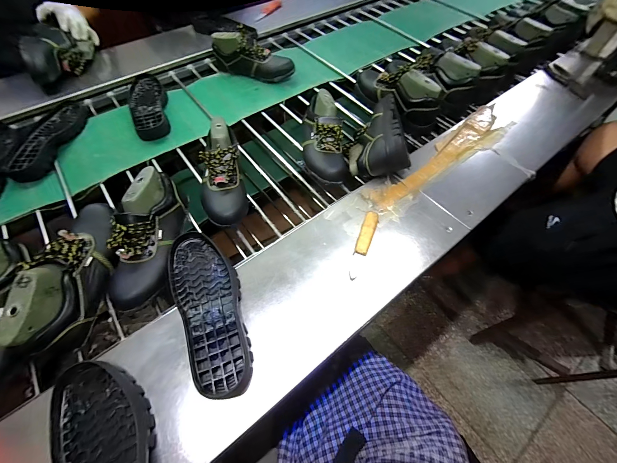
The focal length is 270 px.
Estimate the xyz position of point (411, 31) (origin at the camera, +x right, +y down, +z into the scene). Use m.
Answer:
(0.475, -0.924, 1.245)

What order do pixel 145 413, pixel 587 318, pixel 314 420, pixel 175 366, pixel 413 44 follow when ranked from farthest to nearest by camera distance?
pixel 587 318 > pixel 413 44 > pixel 314 420 > pixel 175 366 > pixel 145 413

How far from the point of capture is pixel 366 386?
0.542 m

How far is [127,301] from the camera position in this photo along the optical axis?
471 millimetres

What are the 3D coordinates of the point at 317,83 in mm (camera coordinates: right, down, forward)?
(32, -514, 937)

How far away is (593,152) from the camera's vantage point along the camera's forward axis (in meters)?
0.817

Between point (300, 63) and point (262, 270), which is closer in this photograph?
point (262, 270)

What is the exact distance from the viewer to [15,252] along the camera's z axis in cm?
50.6

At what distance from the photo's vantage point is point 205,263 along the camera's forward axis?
0.526 metres

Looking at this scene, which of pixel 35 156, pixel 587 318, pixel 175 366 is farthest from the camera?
pixel 587 318

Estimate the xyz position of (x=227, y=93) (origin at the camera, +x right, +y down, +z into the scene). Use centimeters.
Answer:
(-27.0, -46.3, 90.8)

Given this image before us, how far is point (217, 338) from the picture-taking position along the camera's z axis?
17.36 inches

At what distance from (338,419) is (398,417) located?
0.113 metres

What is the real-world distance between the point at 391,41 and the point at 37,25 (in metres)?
1.275

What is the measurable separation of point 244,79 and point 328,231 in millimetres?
708

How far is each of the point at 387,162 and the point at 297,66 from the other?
1.986 ft

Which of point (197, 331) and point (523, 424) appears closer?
point (197, 331)

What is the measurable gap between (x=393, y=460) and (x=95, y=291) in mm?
596

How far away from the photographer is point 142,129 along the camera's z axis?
2.509 feet

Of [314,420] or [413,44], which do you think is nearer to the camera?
[314,420]

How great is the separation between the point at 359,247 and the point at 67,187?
731mm

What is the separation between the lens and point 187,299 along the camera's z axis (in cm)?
48.5

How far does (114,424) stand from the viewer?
38.4 centimetres
